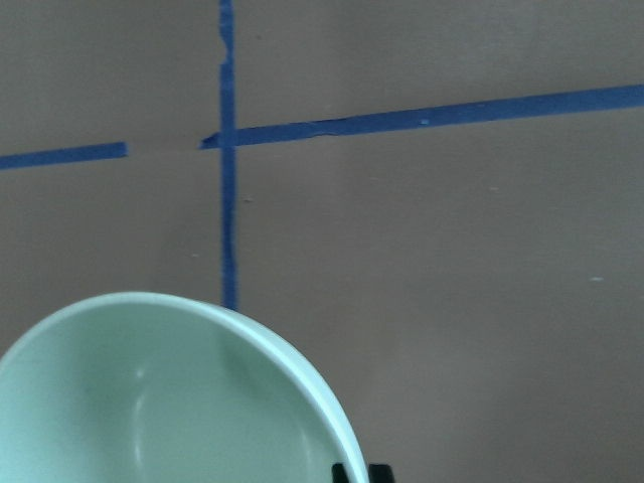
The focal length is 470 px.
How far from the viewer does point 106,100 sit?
0.301 meters

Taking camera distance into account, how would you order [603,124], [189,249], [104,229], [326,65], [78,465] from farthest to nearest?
1. [104,229]
2. [189,249]
3. [326,65]
4. [603,124]
5. [78,465]

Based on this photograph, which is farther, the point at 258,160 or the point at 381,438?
the point at 258,160

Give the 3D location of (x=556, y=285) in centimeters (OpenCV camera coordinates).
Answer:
(10.9, 2.1, 21.6)

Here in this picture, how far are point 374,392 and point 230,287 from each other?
0.099 metres

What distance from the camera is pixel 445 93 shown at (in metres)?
0.235

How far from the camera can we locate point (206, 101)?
0.278 m

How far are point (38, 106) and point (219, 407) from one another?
0.259 metres

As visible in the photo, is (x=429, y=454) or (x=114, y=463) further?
(x=429, y=454)

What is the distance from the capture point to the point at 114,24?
302mm

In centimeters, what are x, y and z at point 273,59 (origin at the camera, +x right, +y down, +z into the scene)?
(-2.9, -10.3, 26.6)

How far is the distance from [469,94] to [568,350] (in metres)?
0.131

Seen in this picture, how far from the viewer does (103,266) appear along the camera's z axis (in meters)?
0.296

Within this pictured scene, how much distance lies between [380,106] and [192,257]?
13.8 cm

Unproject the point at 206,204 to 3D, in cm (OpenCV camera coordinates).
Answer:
(-6.9, -2.1, 27.5)

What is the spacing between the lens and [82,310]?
176 mm

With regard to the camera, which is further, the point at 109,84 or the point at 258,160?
the point at 109,84

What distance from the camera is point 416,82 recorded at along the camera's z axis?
0.240 metres

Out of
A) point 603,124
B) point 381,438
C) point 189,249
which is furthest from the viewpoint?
point 189,249

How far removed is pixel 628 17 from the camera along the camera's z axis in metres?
0.212

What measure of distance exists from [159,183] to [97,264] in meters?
0.068

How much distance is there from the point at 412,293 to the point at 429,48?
126 millimetres

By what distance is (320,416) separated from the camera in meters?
0.171
